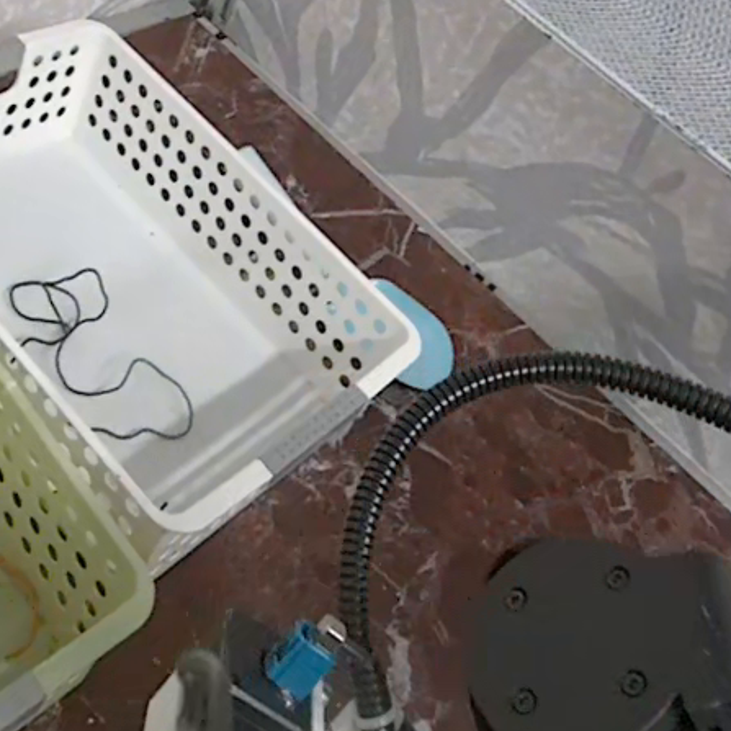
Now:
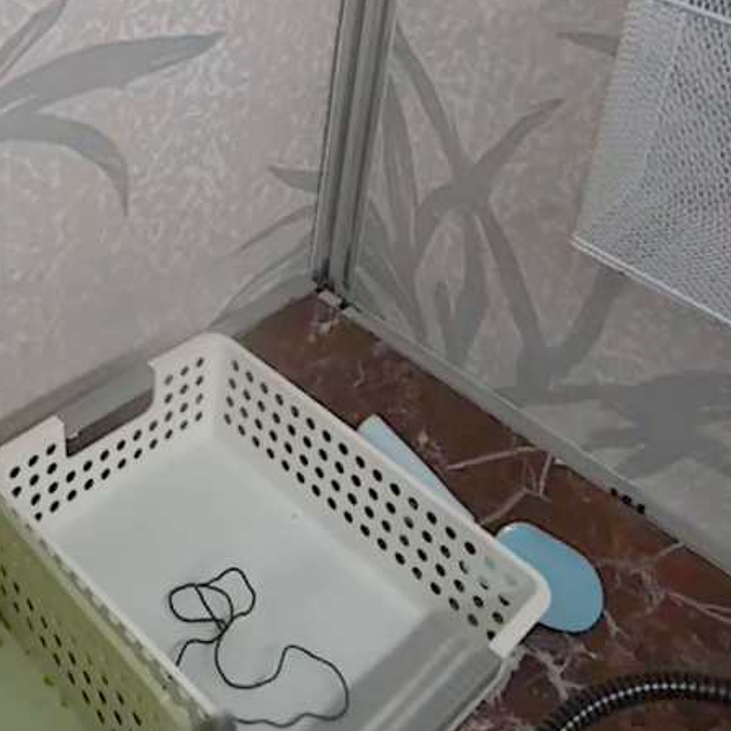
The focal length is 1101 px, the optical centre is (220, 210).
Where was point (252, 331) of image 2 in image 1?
[126, 36]
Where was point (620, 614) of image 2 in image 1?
[464, 380]
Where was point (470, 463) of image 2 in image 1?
[333, 215]
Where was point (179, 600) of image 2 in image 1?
[21, 296]
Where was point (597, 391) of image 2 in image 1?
[466, 169]
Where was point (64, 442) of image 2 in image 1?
out of view
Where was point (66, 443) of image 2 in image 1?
out of view
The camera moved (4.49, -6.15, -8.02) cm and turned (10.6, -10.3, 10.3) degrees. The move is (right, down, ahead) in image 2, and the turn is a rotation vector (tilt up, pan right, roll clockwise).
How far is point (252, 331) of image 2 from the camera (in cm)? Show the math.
Same point in image 1: (126, 36)
Lens distortion: small, but non-square pixels can throw off triangulation
Depth by eye ≈ 95.0 cm
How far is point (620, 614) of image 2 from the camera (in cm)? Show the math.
Same point in image 1: (464, 380)
Lens distortion: small, but non-square pixels can throw off triangulation
Depth by eye ≈ 73.7 cm
